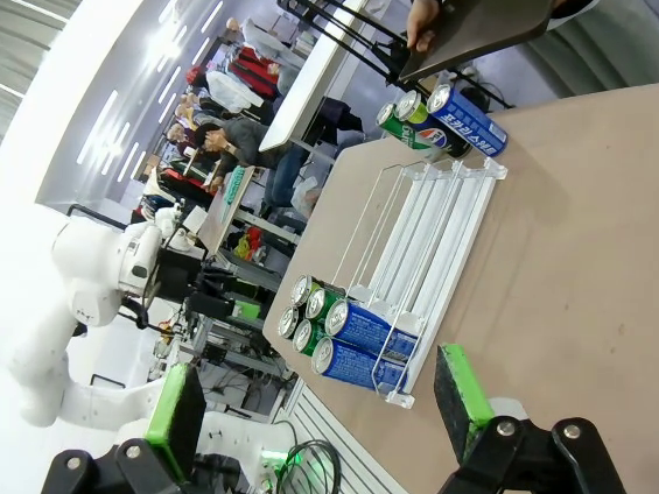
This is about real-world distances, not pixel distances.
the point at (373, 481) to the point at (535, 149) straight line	669 millimeters.
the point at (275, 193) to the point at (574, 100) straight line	2841 millimeters.
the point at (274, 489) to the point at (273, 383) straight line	2182 millimeters.
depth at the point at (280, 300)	1173 millimeters.
